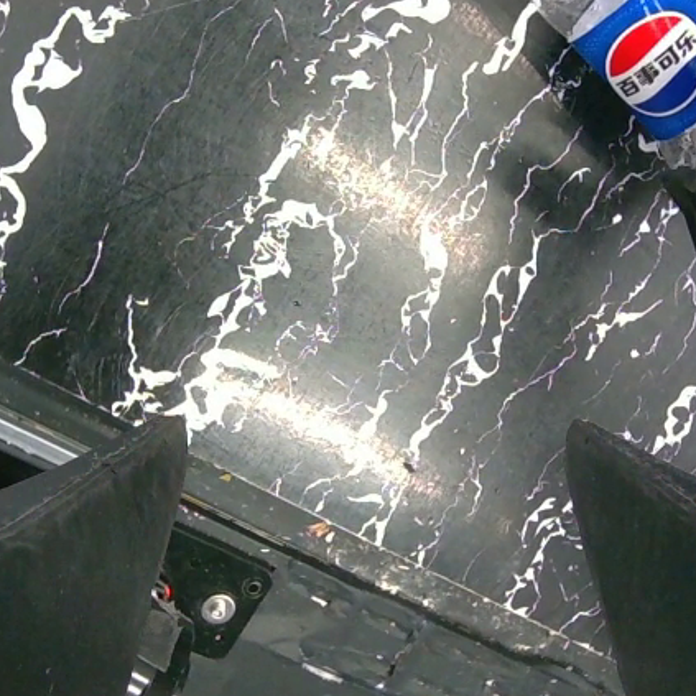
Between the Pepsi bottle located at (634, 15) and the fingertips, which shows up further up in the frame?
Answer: The Pepsi bottle located at (634, 15) is further up in the frame.
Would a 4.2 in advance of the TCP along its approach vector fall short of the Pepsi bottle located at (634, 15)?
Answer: Yes
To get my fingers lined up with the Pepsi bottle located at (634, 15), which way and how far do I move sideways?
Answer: 127 mm to the right, approximately.
